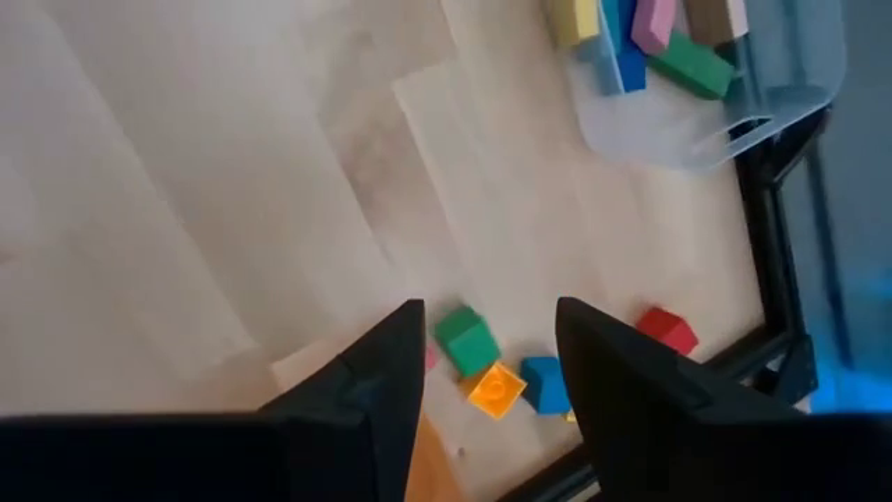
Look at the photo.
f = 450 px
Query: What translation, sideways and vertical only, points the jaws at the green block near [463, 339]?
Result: 0.001 metres left and 0.099 metres down
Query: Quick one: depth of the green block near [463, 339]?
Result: 0.290 metres
